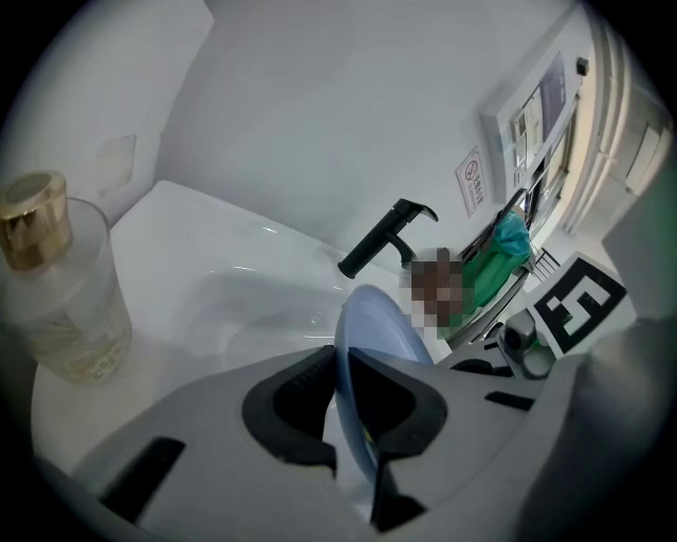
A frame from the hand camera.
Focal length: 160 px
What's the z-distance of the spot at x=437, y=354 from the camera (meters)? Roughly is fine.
approximately 0.36 m
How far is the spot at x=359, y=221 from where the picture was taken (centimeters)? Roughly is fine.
approximately 36 cm
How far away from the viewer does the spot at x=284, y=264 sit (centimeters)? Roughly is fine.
approximately 23 cm
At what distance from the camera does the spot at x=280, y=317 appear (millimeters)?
approximately 242 mm
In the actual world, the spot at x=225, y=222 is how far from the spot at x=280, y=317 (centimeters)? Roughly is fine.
approximately 16 cm
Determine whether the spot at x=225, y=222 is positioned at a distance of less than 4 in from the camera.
no
